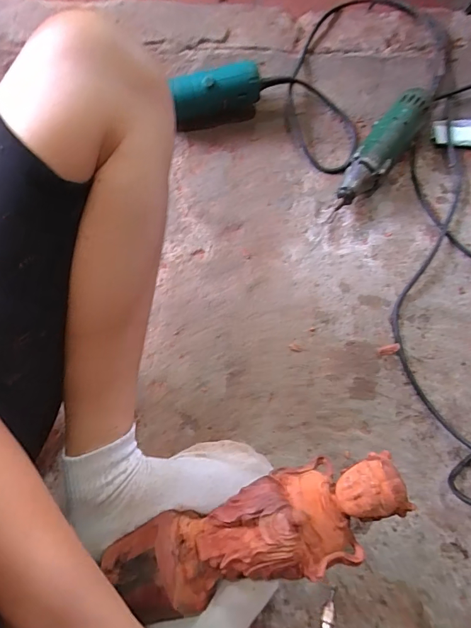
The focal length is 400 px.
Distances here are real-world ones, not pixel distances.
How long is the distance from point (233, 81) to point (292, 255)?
0.245 m

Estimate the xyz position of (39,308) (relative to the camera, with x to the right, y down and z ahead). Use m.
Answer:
(-0.141, -0.004, 0.287)

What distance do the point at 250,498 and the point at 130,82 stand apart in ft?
1.090

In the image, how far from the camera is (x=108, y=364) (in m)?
0.338

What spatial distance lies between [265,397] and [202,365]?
8.4 centimetres

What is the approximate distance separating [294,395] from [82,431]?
0.774 ft

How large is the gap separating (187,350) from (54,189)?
261 millimetres

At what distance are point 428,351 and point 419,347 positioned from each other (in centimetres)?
1.1

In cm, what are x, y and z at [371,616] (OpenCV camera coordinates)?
(13.5, 30.1, 39.7)

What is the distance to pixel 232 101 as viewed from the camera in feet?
1.817

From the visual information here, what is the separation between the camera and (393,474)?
308 millimetres

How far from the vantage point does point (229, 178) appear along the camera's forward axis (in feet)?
1.836

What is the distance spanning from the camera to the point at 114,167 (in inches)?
11.40

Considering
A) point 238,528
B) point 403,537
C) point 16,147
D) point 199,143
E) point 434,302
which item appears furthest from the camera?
point 199,143

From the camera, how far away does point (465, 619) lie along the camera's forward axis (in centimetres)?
39.2

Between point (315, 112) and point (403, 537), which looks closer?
point (403, 537)

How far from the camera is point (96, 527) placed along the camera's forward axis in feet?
1.175

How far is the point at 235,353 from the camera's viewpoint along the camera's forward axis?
487 mm

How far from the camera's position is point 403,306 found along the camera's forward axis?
49.8cm

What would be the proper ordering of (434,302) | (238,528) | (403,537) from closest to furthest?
1. (238,528)
2. (403,537)
3. (434,302)

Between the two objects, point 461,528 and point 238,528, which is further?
point 461,528

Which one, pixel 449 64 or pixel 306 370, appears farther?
pixel 449 64

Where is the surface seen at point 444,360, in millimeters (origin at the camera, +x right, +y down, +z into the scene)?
(251, 56, 479)
